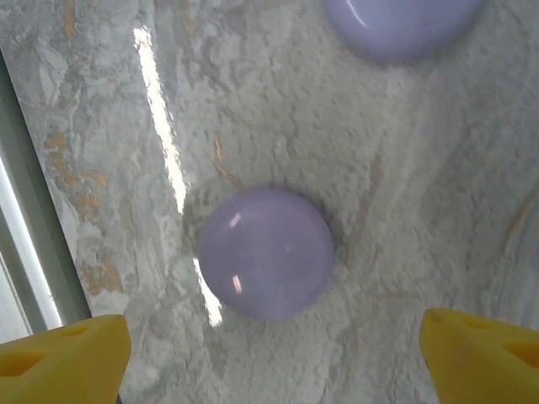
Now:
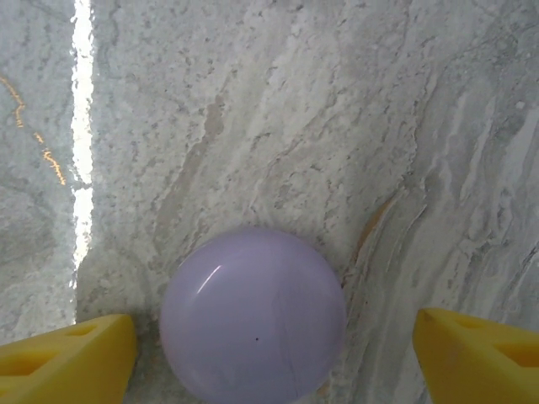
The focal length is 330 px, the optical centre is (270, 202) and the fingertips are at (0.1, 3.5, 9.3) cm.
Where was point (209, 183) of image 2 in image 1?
[378, 217]
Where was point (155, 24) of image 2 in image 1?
[322, 114]
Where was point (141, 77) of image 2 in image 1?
[318, 153]
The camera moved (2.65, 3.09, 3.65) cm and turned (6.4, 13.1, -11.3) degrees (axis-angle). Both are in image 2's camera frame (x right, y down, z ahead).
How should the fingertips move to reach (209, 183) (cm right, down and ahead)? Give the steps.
Same point in image 1: (378, 217)
Lens distortion: small
With the camera's turn undone = (378, 217) rotated by (-6.4, -13.1, 11.3) degrees = (292, 266)
Parallax in x = 292 - 209 = 83 px
Pixels from centre = 292 - 270 = 22 px
Depth = (focal length × move right - pixels from centre × move ahead) / parallax = (330 × 2.65 - 22 × 3.65) / 83 = (874.5 - 80.3) / 83 = 794.2 / 83 = 9.6 cm
Right of the camera = (x - centre x) × depth / focal length = (209 - 270) × 9.6 / 330 = -1.8 cm
Down from the camera = (y - centre y) × depth / focal length = (183 - 202) × 9.6 / 330 = -0.6 cm
Offset = (right, down, depth) - fingertips = (-1.8, -0.6, 9.6) - (0.1, 3.5, 9.3) = (-1.9, -4.1, 0.3) cm
If I closed now, would that point be between the fingertips? no
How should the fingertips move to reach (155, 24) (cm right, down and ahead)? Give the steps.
Same point in image 1: (322, 114)
Lens distortion: small
With the camera's turn undone = (322, 114) rotated by (-6.4, -13.1, 11.3) degrees = (258, 157)
Parallax in y = 157 - 24 = 133 px
Pixels from centre = 157 - 202 = -45 px
Depth = (focal length × move down - pixels from centre × move ahead) / parallax = (330 × 3.09 - (-45) × 3.65) / 133 = (1019.7 - (-164.25)) / 133 = 1183.95 / 133 = 8.9 cm
Right of the camera = (x - centre x) × depth / focal length = (155 - 270) × 8.9 / 330 = -3.1 cm
Down from the camera = (y - centre y) × depth / focal length = (24 - 202) × 8.9 / 330 = -4.8 cm
Offset = (right, down, depth) - fingertips = (-3.1, -4.8, 8.9) - (0.1, 3.5, 9.3) = (-3.2, -8.3, -0.4) cm
If I closed now, would that point be between the fingertips? no
